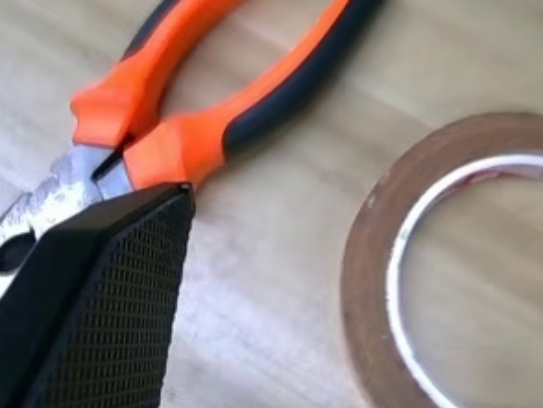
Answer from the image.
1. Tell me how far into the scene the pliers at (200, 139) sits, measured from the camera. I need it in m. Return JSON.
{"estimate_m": 0.206}
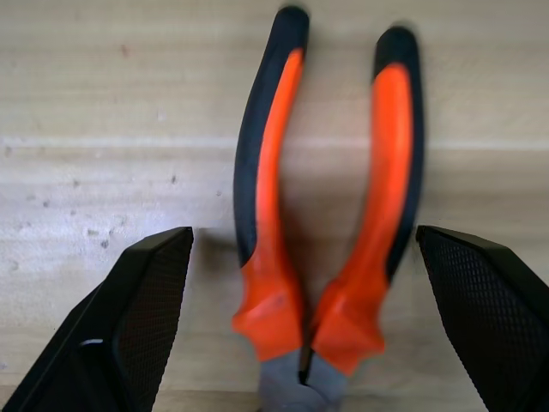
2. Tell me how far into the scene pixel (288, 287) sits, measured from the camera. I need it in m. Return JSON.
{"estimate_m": 0.095}
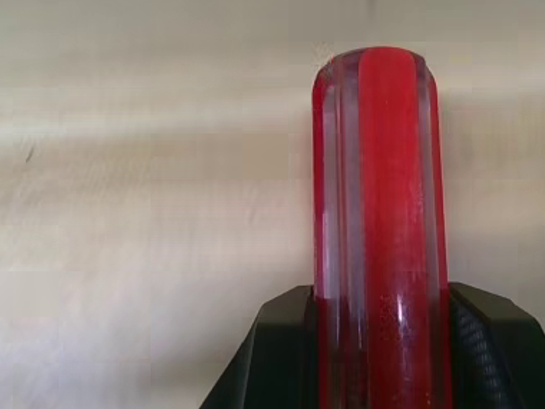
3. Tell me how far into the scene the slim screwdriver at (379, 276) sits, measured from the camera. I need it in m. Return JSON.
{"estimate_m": 0.084}
